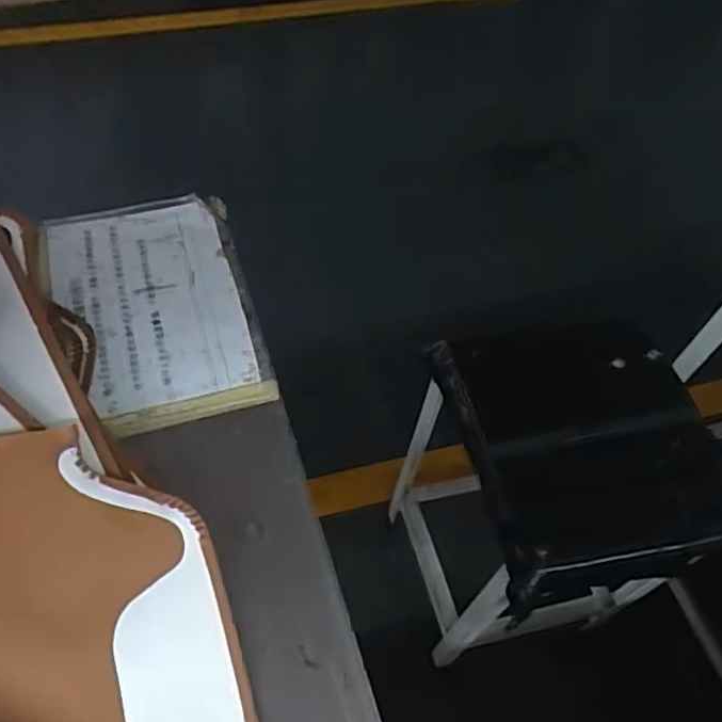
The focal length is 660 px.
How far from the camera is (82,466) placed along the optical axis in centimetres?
36.1

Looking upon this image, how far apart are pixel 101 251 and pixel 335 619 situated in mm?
358

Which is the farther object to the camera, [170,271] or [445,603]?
[445,603]

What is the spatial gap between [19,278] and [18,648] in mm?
241

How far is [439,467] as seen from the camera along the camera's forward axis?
4.922 ft

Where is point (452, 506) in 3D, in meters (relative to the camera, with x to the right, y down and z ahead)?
(0.177, 0.284, 1.291)

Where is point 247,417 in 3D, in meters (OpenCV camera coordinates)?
(-0.083, 0.042, 0.480)

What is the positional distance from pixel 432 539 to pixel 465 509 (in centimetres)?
8.8

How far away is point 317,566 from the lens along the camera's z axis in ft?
1.357

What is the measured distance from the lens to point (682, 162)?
1.322 m

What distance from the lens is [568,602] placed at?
3.948ft

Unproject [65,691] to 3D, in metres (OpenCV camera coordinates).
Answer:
(-0.141, 0.158, 0.305)

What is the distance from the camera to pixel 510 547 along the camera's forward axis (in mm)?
800

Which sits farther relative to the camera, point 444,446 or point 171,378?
point 444,446

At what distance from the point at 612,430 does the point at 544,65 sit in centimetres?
83.7

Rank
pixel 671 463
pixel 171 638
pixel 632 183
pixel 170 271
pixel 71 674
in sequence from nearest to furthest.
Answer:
pixel 71 674 → pixel 171 638 → pixel 170 271 → pixel 671 463 → pixel 632 183

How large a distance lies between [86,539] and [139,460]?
4.54 inches

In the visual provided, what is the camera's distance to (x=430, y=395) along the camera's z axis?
0.995m

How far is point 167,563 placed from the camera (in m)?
0.361

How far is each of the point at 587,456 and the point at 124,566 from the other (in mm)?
744

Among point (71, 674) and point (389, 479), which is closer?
point (71, 674)

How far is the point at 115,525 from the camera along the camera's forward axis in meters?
0.353

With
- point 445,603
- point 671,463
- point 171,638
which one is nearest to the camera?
point 171,638
